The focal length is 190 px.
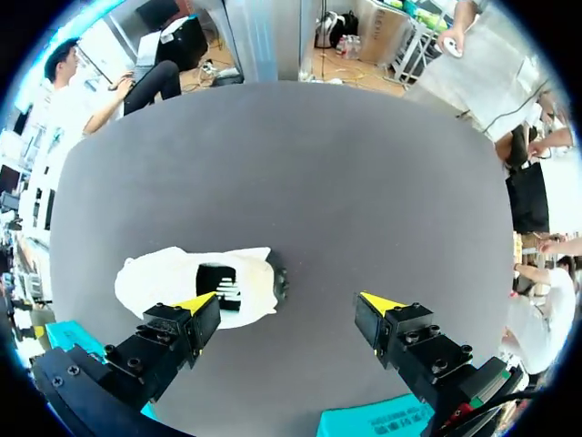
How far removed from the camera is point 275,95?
1.052 feet

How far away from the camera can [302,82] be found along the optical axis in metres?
0.327

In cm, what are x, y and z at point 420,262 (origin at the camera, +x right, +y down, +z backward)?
(22.1, 6.7, -26.4)

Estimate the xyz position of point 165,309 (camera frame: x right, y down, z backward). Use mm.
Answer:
(-60, 42, -72)

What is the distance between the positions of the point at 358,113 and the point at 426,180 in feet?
0.602

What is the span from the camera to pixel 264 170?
0.293m

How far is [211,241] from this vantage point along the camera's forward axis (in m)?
0.277

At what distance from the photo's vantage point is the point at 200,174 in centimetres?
29.5

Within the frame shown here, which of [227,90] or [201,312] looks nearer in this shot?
[201,312]

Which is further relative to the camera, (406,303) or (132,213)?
(132,213)

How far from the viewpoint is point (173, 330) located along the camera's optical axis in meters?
0.061

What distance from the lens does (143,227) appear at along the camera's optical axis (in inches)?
11.14

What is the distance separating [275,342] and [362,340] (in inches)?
5.36

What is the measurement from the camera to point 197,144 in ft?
1.002

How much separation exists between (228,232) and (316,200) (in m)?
0.140

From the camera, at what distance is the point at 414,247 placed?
269 millimetres

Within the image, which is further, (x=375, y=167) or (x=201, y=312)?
(x=375, y=167)

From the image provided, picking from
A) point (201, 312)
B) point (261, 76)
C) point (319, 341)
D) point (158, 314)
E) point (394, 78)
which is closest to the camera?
point (158, 314)

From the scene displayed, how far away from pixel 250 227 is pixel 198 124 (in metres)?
0.237

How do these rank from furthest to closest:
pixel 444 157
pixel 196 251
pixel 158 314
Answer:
pixel 444 157 > pixel 196 251 > pixel 158 314

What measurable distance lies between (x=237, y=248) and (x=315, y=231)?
0.116 m

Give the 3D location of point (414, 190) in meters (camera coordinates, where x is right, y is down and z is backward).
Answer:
(0.221, -0.057, -0.285)

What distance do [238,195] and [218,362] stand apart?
0.282 metres
